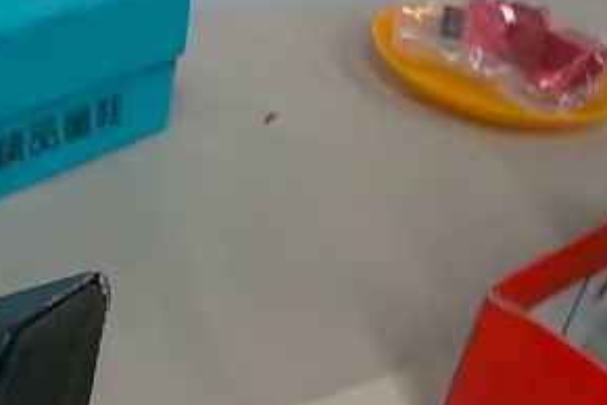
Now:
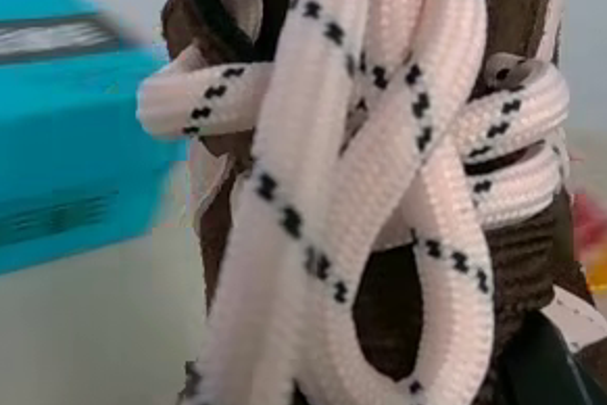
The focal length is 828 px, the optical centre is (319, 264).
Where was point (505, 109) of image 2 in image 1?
moved
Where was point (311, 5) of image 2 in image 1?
moved
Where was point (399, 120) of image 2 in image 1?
moved
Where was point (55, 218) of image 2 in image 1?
[74, 122]
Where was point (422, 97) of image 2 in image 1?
moved
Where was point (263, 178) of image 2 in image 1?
moved
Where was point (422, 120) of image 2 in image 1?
moved
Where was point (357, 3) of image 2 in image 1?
moved
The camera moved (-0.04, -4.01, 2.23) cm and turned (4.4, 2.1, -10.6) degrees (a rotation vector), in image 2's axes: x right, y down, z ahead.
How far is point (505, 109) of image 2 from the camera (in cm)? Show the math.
Same point in image 1: it moved, so can't triangulate
Estimated depth ≈ 7.2 cm
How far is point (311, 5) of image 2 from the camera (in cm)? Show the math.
Same point in image 1: it moved, so can't triangulate
Estimated depth ≈ 6.2 cm
